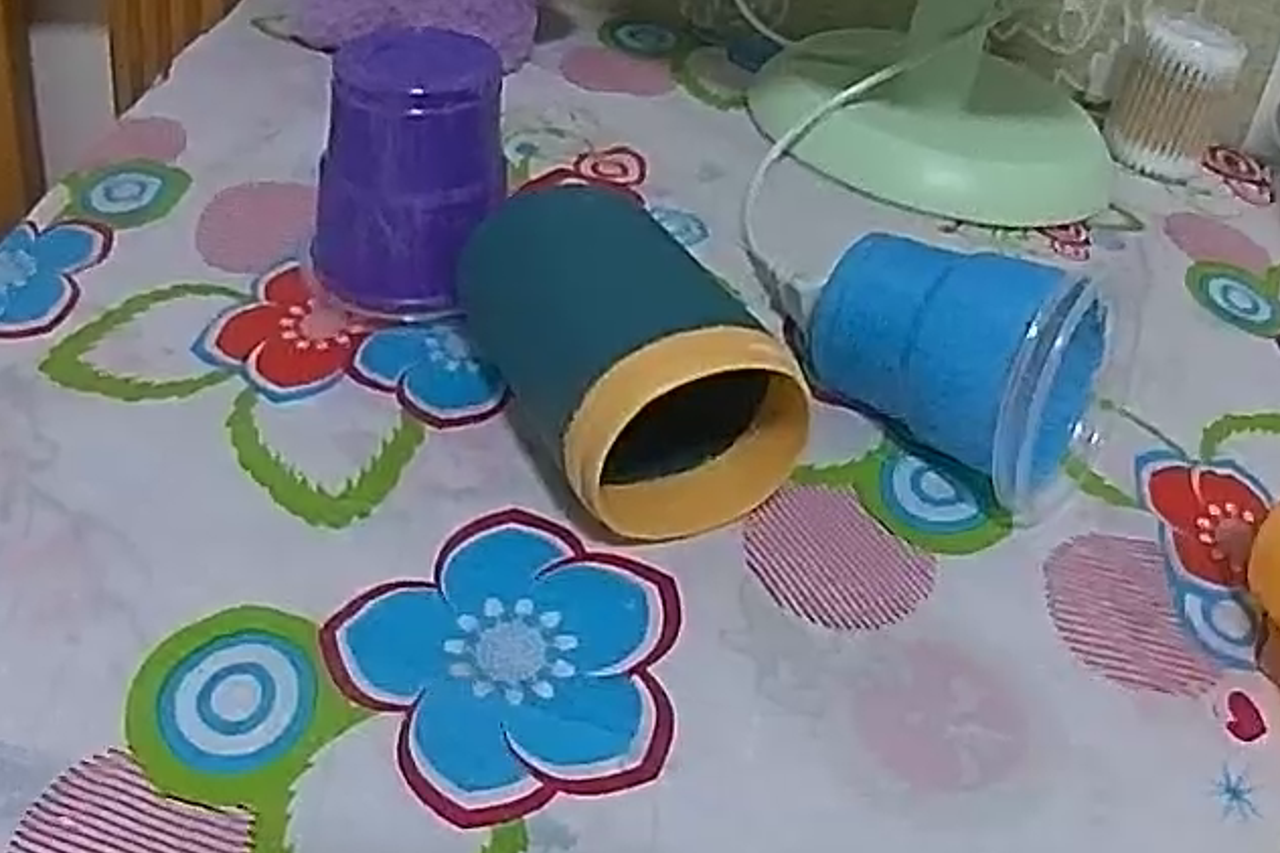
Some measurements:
From the camera's view, is it untrue that the purple cup seen at [410, 165] is not to the right of the blue cup seen at [952, 351]?
=> no
If someone behind the camera can't find the blue cup seen at [952, 351], should I say check to the right or left of the purple cup seen at [410, 165]?
=> right
